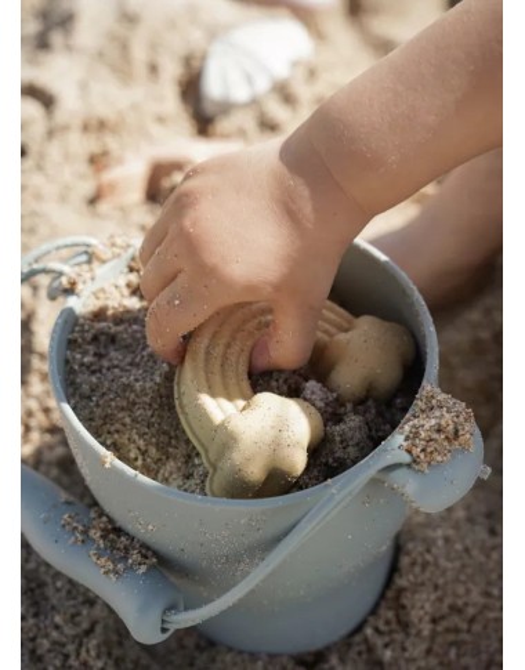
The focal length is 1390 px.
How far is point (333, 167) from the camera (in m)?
0.487
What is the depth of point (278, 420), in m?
0.491
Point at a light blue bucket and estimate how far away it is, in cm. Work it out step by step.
Pixel: (250, 542)
Edges: (35, 546), (482, 455)
Size in pixels = √((482 - 35)² + (546 - 455)²) = 456 px
True size ≈ 16.5 cm
Depth = focal length · true size / size in pixels = 1390 · 16.5 / 456 = 50.3 cm
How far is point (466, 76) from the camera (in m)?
0.468
